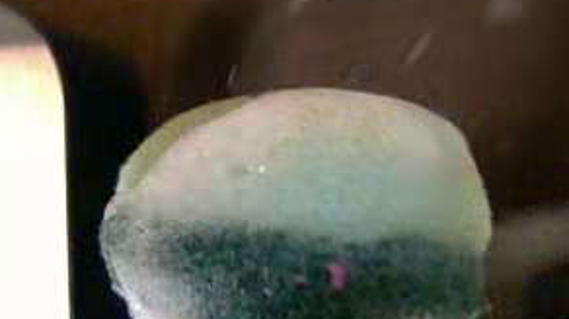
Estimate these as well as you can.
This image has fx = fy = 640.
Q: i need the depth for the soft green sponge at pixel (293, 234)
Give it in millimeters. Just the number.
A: 75
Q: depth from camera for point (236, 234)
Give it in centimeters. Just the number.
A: 7.6
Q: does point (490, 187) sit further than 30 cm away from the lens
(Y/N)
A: N
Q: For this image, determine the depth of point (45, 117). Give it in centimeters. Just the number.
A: 17.7
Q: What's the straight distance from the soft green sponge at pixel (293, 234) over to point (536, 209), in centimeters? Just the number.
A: 7.7
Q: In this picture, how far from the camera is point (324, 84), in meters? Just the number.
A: 0.147
